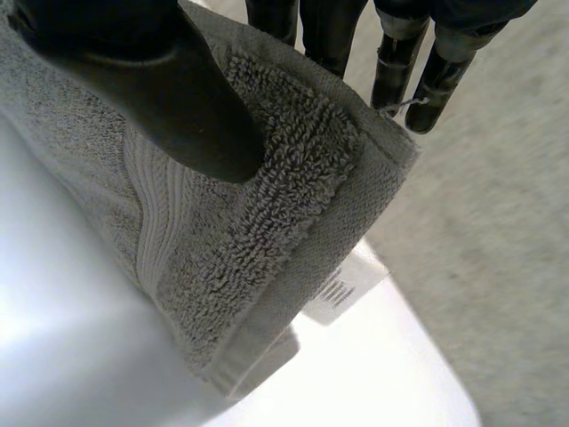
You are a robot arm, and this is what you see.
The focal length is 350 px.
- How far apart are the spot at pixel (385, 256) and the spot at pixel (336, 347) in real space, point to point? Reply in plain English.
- I get 13 inches.
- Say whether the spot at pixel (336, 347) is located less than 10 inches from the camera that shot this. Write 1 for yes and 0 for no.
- 0
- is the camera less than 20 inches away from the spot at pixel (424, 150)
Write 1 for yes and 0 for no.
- 0
